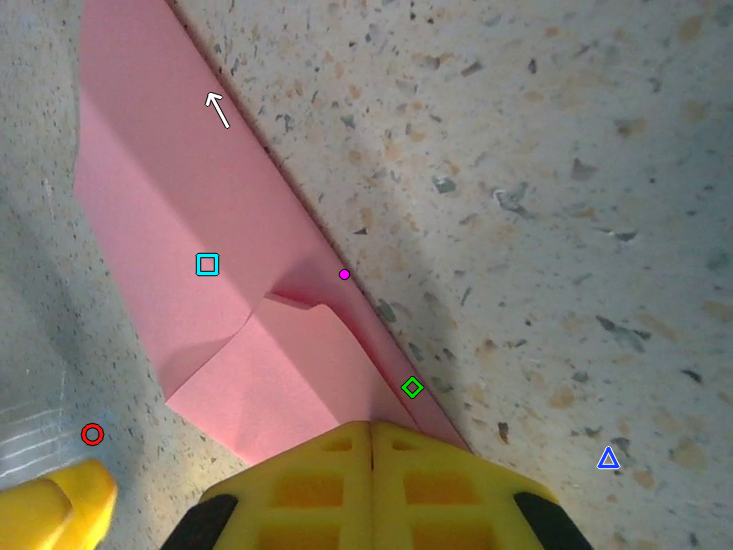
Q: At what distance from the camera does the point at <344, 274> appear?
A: 91 millimetres
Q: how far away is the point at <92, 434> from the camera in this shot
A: 224 millimetres
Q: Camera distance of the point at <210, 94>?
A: 110 millimetres
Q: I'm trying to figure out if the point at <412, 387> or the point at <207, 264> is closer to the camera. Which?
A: the point at <412, 387>
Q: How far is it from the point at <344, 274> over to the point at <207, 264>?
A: 51 millimetres
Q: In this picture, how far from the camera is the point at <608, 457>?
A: 65 millimetres
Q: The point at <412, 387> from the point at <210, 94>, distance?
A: 85 millimetres
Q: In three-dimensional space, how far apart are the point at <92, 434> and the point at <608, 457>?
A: 241 millimetres
